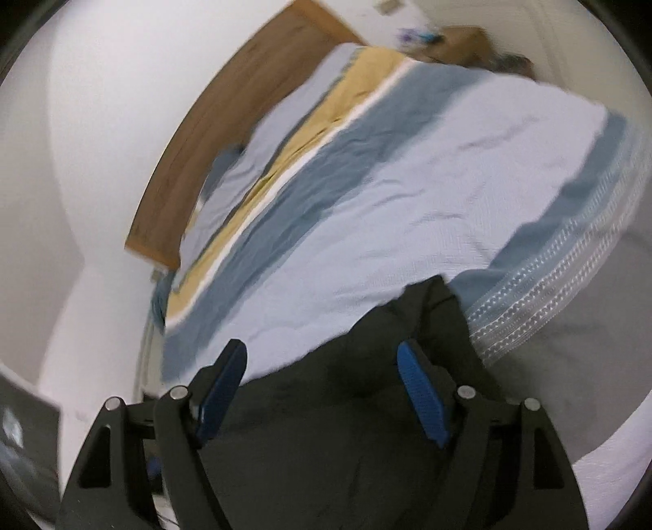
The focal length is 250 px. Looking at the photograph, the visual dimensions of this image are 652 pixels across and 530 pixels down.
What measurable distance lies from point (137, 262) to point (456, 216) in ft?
6.352

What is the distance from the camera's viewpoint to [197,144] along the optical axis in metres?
1.015

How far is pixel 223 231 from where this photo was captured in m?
1.018

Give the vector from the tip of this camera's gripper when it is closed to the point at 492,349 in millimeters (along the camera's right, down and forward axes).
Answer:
(158, 32, 58)

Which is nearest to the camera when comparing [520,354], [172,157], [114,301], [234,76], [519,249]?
[520,354]

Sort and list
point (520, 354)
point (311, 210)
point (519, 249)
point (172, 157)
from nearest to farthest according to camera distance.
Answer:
point (520, 354), point (519, 249), point (311, 210), point (172, 157)

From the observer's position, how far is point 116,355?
122.5cm

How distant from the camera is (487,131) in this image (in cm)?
27.5

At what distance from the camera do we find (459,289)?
235 mm

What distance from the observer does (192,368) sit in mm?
706

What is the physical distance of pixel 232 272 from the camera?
2.491ft

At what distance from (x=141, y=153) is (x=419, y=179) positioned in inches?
54.88

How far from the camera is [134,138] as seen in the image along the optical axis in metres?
0.894

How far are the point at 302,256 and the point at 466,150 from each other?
1.172 ft

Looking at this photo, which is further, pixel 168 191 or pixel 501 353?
pixel 168 191

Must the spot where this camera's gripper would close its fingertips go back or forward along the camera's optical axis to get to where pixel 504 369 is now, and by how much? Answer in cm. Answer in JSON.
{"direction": "forward", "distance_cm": 4.3}

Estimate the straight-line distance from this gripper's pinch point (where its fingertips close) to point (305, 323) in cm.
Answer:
27.9

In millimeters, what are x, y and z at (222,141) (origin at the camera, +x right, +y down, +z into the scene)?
(-495, -670, 1035)

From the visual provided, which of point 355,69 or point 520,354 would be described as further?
point 355,69

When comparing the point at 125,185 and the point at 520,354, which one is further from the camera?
the point at 125,185

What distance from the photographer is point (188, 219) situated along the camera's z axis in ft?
4.274

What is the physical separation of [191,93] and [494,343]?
1.393 meters

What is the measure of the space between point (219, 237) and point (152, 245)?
2.458ft

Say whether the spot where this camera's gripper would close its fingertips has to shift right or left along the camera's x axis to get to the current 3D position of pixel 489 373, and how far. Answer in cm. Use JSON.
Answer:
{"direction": "right", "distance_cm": 15.3}

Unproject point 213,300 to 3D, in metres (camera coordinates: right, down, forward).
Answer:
(-0.375, 0.083, 0.795)

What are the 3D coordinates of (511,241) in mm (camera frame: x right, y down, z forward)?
(201, -37, 208)

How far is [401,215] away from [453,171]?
108mm
